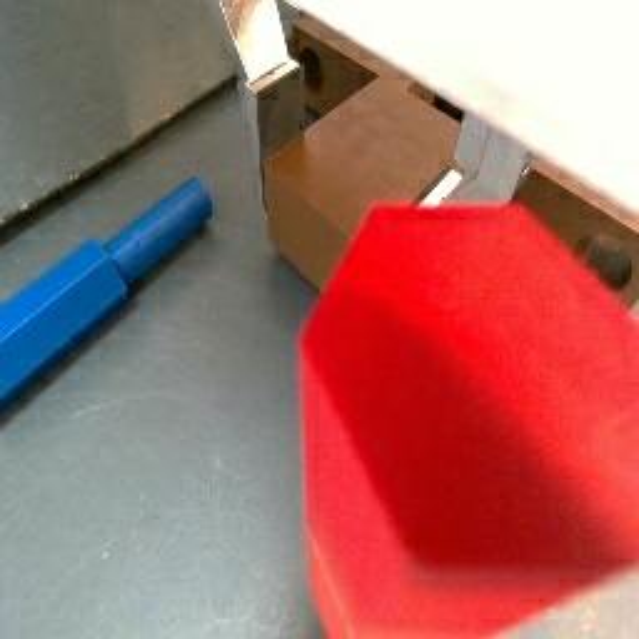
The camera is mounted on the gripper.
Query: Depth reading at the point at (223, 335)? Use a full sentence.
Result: Along the camera's viewing axis, the point at (223, 335) is 14.9 cm out.
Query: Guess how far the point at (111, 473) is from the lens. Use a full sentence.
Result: The distance between the lens and the point at (111, 473) is 12.4 cm.
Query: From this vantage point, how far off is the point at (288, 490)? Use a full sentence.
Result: The point at (288, 490) sits 12.2 cm from the camera.
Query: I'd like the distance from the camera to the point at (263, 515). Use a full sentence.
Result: The point at (263, 515) appears at a camera distance of 11.8 cm.
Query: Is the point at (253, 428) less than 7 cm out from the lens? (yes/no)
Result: No
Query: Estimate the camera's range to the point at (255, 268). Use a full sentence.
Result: Along the camera's viewing axis, the point at (255, 268) is 16.6 cm out.
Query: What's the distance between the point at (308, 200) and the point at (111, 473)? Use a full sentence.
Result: The point at (308, 200) and the point at (111, 473) sit about 9.8 cm from each other.
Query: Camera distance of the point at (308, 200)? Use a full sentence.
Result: Looking through the camera, the point at (308, 200) is about 14.9 cm away.
